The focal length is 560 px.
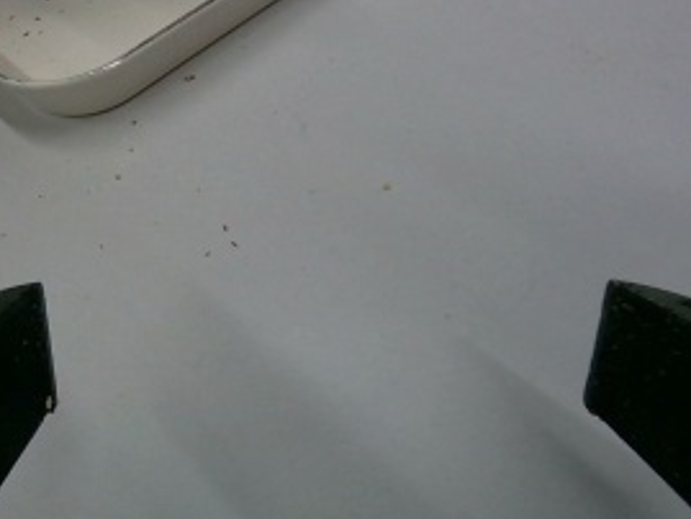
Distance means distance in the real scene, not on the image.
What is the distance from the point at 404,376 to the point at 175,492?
53 millimetres

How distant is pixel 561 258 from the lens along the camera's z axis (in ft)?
0.455

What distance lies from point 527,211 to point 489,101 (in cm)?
4.1

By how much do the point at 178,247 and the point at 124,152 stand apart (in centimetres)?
4.3

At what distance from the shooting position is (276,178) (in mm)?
155

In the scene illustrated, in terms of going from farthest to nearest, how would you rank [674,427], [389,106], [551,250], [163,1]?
[163,1] → [389,106] → [551,250] → [674,427]

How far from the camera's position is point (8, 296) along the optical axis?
0.252ft

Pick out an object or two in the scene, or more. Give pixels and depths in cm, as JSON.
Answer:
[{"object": "tray", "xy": [109, 75], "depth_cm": 15.8}]

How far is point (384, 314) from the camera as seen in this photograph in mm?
130

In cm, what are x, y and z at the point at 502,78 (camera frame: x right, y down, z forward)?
(4.6, -5.4, 17.5)

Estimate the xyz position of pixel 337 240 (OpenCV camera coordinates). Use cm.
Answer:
(-0.2, -0.5, 14.3)

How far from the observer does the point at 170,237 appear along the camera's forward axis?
144mm

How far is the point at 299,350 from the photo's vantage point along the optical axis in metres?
0.126

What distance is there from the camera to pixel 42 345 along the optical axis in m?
0.083

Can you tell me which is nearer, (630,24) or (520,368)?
(520,368)

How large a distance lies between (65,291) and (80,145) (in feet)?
0.178

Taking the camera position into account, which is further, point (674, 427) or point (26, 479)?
point (26, 479)

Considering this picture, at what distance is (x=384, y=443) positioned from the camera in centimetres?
11.4
